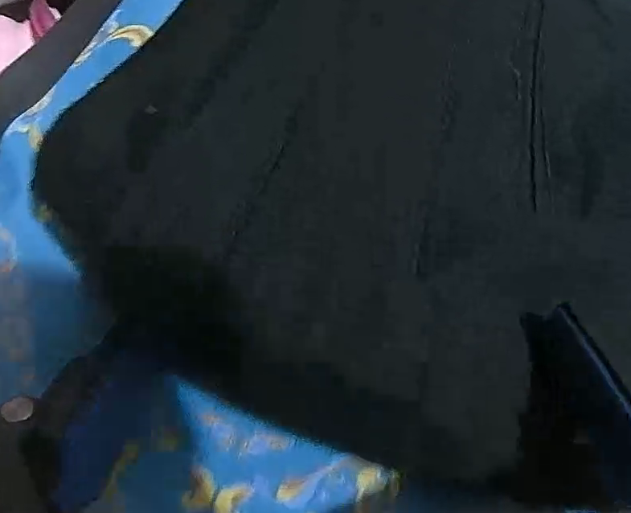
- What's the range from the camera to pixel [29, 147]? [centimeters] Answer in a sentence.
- Pixel [29, 147] lies at roughly 11.6 centimeters from the camera.
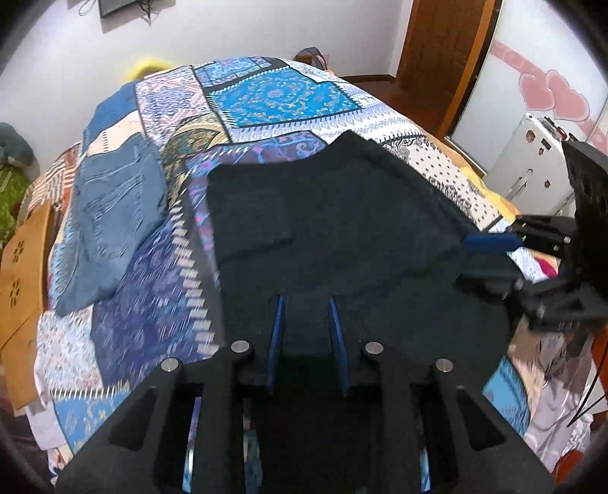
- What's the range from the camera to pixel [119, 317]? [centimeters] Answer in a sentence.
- Pixel [119, 317] lies at roughly 17.6 centimeters from the camera.
